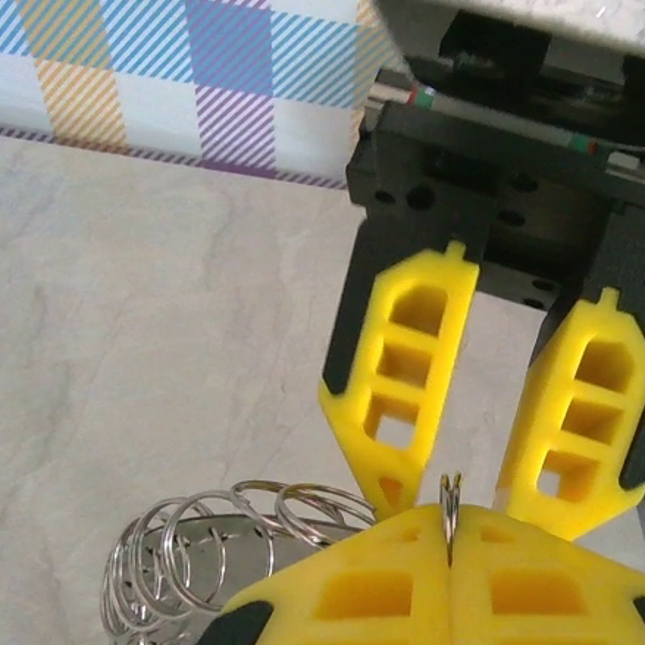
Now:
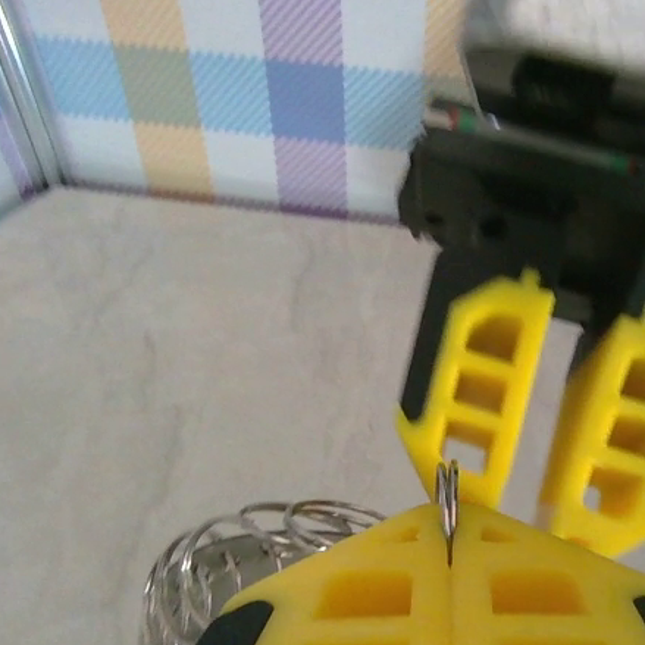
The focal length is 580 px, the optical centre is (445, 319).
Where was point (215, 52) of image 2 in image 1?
out of view
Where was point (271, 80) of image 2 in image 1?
[191, 20]
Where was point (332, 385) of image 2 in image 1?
[244, 345]
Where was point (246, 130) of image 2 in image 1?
[163, 75]
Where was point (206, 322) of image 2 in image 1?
[108, 276]
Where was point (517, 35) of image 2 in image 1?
moved
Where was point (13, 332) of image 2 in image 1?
out of view
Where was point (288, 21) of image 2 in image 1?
out of view
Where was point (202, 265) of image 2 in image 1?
[108, 216]
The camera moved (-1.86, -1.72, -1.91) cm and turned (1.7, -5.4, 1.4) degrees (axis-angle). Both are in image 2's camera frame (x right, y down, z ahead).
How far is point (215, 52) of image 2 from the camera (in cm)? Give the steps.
Match in image 1: out of view, so can't triangulate
Depth ≈ 63.3 cm
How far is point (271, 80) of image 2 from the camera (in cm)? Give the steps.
Match in image 1: (191, 20)
Lens distortion: small
Without the rotation = (191, 20) rotated by (-1.7, 5.4, -1.4) degrees = (250, 57)
Disparity in y = 57 − 80 = -23 px
Pixels from centre = 57 − 319 = -262 px
Depth = (focal length × move down − pixels from centre × move ahead) / disparity = (580 × (-1.72) − (-262) × (-1.91)) / (-23) = (-997.6 − 500.42) / (-23) = -1498.02 / (-23) = 65.1 cm
